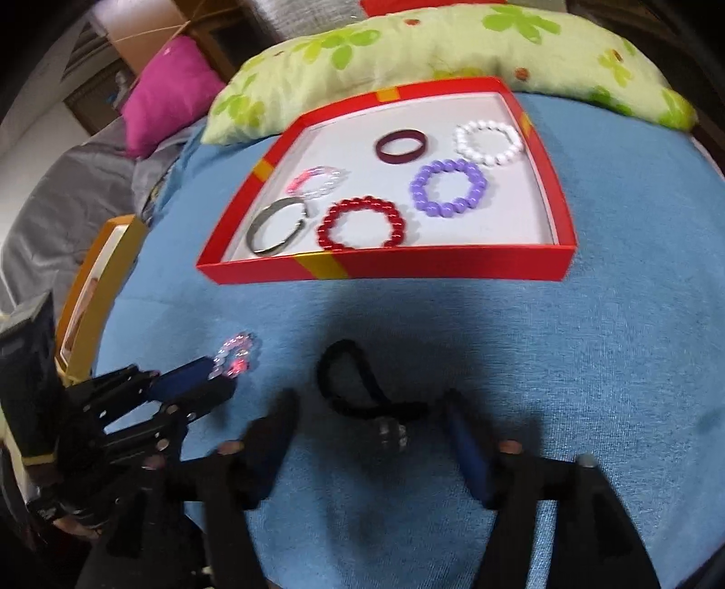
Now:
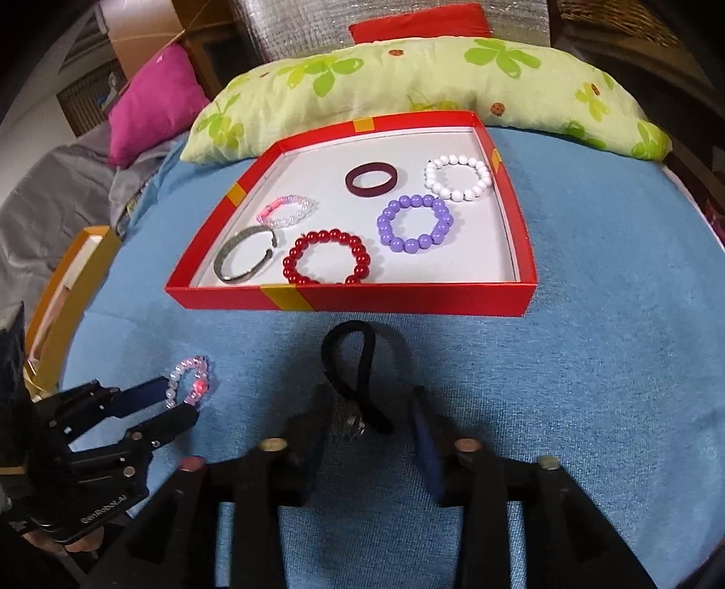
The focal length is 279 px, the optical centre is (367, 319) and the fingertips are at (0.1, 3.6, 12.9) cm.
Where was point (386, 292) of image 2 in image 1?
[424, 255]
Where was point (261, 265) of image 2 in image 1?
[294, 236]
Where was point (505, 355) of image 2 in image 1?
[545, 320]
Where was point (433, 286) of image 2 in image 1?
[471, 248]
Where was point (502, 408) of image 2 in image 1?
[543, 375]
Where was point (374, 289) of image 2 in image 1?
[411, 253]
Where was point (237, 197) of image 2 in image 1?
[264, 172]
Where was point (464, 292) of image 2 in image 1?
[502, 254]
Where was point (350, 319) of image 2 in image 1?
[388, 285]
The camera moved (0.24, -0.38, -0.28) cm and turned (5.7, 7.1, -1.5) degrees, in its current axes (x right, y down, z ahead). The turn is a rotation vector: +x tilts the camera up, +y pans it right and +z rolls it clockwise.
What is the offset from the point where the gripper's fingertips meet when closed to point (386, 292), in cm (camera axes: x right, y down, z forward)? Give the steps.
In image 1: (424, 255)
Lens distortion: small
Corrected for the turn = (424, 255) rotated by (-5.7, -7.1, 1.5) degrees = (389, 286)
Shift in y = 286 − 292 = -6 px, too small to triangulate
Depth by eye ≈ 14.2 cm
Right of the camera = (x − centre x) × depth ÷ focal length = (386 − 367) × 14.2 ÷ 279 = 1.0 cm
Down from the camera = (y − centre y) × depth ÷ focal length = (292 − 319) × 14.2 ÷ 279 = -1.4 cm
Offset = (right, down, depth) − fingertips = (1.0, -1.4, 14.2) − (0.1, 3.6, 12.9) = (0.9, -5.0, 1.3) cm
Is that point where the fingertips would close? no
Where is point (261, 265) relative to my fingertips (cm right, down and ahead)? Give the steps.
In image 1: (294, 236)
Lens distortion: small
Corrected for the turn = (294, 236) rotated by (-5.7, -7.1, 1.5) degrees = (260, 260)
Shift in y = 260 − 265 = -5 px, too small to triangulate
Depth by eye ≈ 20.4 cm
Right of the camera ≈ -8.3 cm
Down from the camera ≈ -4.3 cm
Offset = (right, down, depth) − fingertips = (-8.3, -4.3, 20.4) − (0.1, 3.6, 12.9) = (-8.4, -7.9, 7.5) cm
Is that point where the fingertips would close? no
